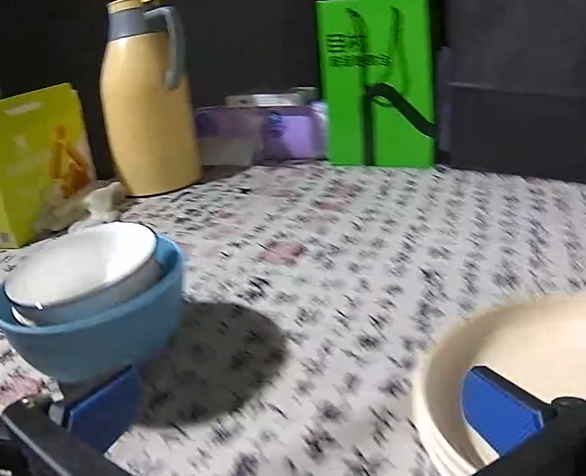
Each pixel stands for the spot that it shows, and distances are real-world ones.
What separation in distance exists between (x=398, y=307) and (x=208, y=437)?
0.19m

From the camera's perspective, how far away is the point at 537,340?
0.30m

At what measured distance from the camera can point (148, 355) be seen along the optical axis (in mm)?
318

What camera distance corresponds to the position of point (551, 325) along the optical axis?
30.5 cm

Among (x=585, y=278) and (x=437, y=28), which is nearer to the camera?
(x=585, y=278)

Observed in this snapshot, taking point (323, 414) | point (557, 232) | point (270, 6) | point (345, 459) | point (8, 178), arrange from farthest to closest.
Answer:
1. point (270, 6)
2. point (8, 178)
3. point (557, 232)
4. point (323, 414)
5. point (345, 459)

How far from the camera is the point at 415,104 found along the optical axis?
730 mm

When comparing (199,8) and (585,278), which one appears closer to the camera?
(585,278)

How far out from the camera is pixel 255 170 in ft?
2.70

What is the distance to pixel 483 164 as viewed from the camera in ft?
2.35

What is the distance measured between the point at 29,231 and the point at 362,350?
0.51 m

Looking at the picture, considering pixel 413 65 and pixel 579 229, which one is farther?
pixel 413 65

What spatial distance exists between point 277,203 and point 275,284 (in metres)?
0.23

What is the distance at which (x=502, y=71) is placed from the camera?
64.7 centimetres

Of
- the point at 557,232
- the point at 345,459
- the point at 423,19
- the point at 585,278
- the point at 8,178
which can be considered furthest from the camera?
the point at 423,19

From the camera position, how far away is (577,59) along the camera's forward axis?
1.895 feet

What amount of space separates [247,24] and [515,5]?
2.58m

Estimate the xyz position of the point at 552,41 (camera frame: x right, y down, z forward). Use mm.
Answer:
(365, -282, 591)

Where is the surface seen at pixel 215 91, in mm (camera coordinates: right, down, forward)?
(-516, -967, 3142)

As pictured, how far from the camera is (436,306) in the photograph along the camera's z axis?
0.39 m

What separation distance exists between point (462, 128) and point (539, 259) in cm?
33.0

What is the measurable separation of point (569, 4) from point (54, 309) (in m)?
0.71

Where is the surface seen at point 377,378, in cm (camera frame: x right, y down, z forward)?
(5.6, 9.3, 31.4)
